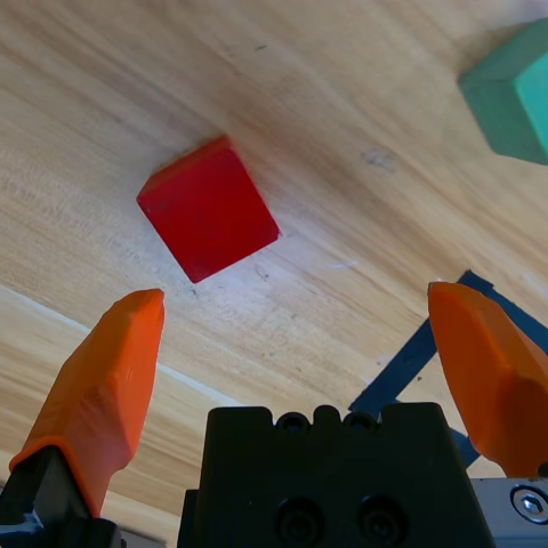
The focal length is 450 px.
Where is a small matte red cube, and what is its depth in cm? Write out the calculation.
Pixel: (202, 202)
Endpoints: (161, 237), (253, 185)
Apparent size = sqrt((253 - 161)^2 + (237 - 185)^2) = 106 px
Actual size: about 3.9 cm
Distance from the camera = focal length * actual size / apparent size = 450 * 3.9 / 106 = 16.6 cm
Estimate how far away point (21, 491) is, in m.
0.075
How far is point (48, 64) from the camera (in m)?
0.176
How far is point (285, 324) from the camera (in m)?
0.234
